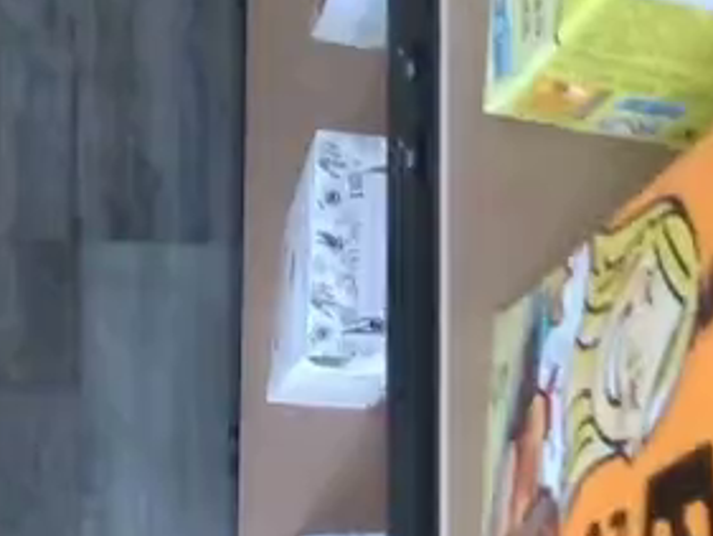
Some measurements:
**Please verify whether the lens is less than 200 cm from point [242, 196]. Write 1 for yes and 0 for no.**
1

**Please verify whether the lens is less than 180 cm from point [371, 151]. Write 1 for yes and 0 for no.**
1

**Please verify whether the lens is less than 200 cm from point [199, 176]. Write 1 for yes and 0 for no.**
1

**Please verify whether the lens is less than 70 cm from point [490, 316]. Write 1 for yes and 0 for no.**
1

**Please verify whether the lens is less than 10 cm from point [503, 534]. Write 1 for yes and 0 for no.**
0

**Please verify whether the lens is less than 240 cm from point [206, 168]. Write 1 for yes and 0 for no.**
1

